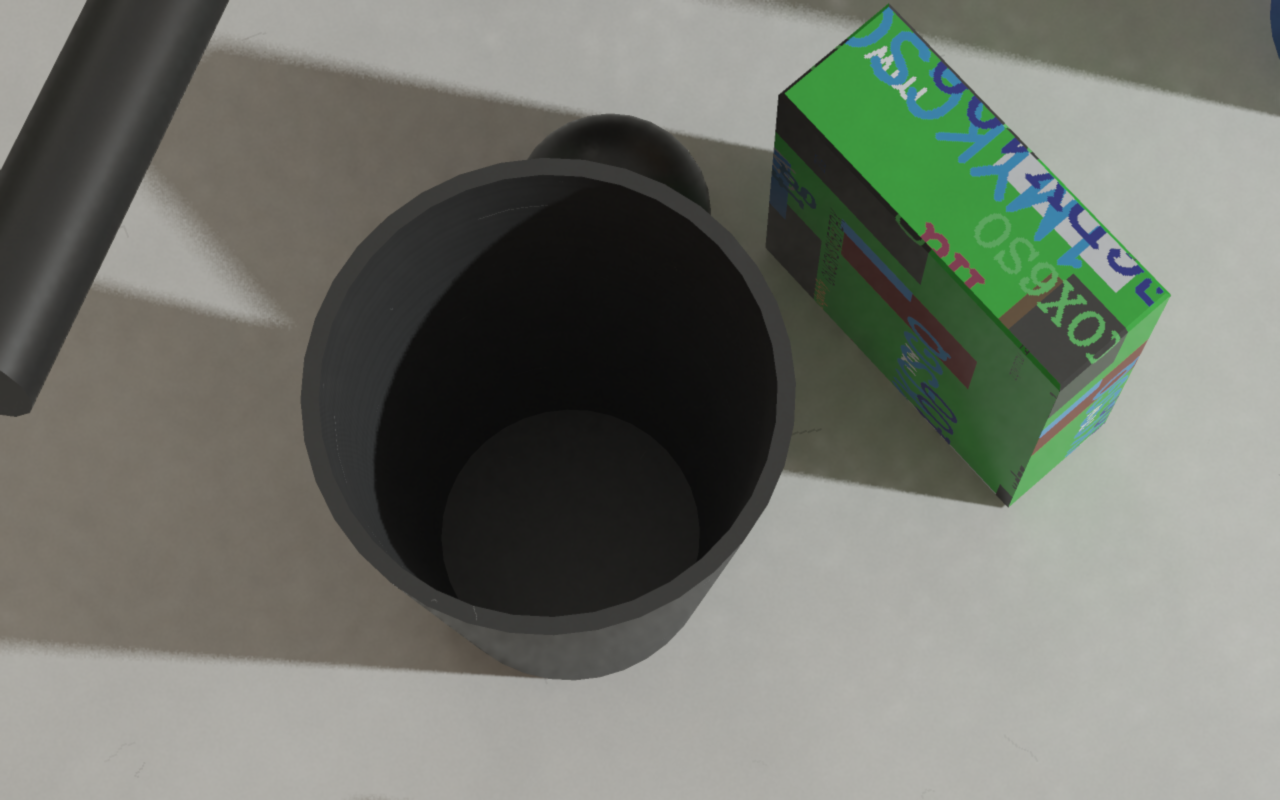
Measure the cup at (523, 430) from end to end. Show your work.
Real size ~ 8.1 cm
Endpoints: (408, 595), (687, 198)
Apparent size = sqrt((687 - 408)**2 + (595 - 198)**2) = 485 px
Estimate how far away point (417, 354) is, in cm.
54.8
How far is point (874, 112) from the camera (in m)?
0.534
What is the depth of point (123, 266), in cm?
62.0
